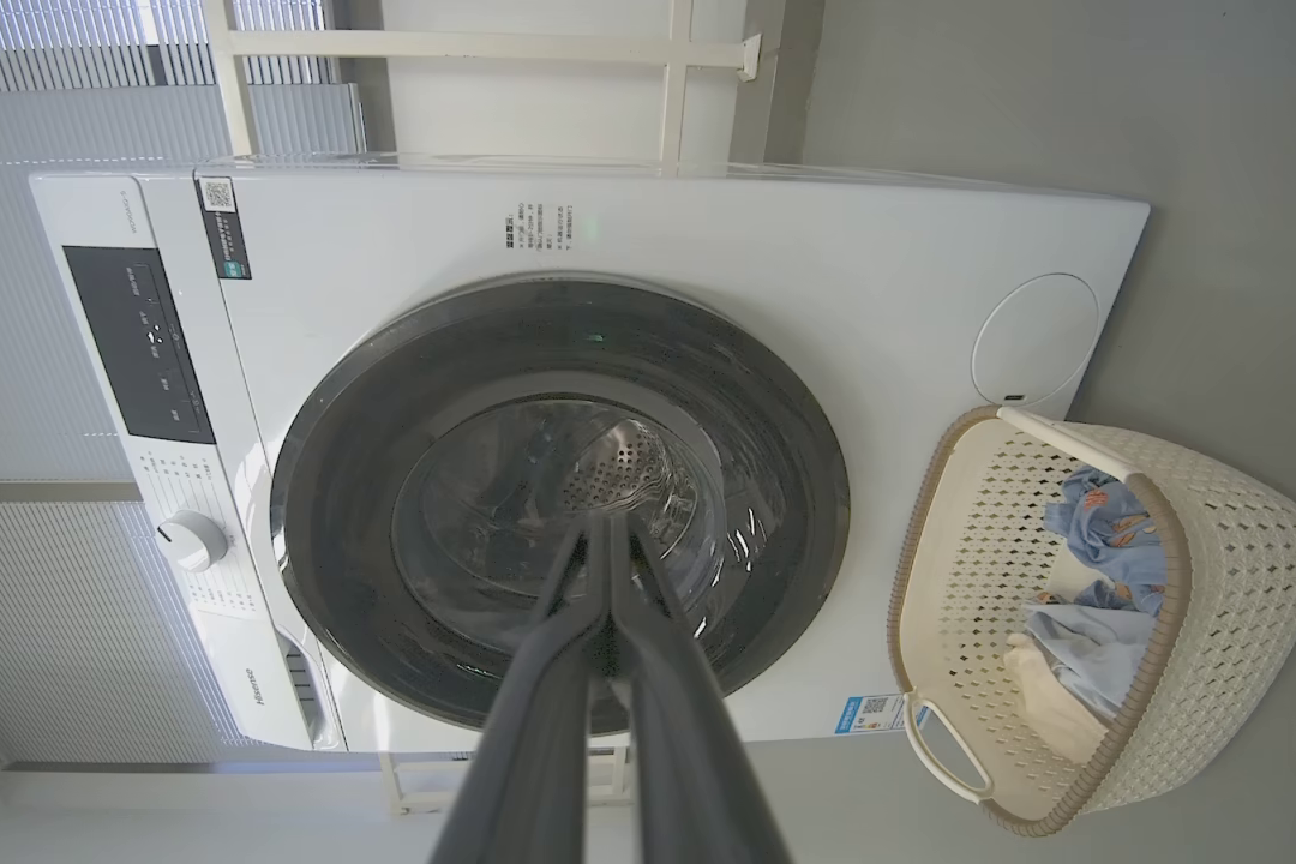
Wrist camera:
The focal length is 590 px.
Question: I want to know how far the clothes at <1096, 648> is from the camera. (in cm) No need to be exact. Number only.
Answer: 41

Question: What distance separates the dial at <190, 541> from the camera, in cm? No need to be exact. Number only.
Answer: 50

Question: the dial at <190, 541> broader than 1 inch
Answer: Yes

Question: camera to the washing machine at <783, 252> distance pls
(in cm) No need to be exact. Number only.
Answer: 42

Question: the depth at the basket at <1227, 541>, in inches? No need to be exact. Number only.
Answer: 12

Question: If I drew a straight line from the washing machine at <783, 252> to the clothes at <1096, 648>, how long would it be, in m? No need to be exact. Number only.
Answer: 0.36

